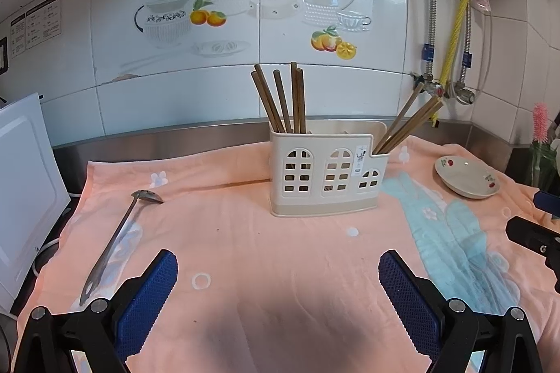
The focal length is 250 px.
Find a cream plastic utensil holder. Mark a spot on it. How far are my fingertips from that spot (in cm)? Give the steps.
Where the fingertips would meet: at (277, 247), depth ≈ 13.1 cm
Cream plastic utensil holder: at (324, 171), depth ≈ 36.5 cm
Forward = object depth − fingertip depth = 36.5 − 13.1 = 23.4 cm
Right of the fingertips ≈ 6.8 cm
Down from the fingertips ≈ -5.0 cm
Straight-line distance = √(forward² + right² + down²) = √(23.4² + 6.8² + (-5.0)²) = 24.9 cm
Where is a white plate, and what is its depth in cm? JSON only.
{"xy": [469, 178], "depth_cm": 49.9}
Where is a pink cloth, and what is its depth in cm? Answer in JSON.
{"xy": [294, 327], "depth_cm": 23.8}
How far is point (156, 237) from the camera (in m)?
0.340
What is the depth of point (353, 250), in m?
0.339
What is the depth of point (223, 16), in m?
0.367
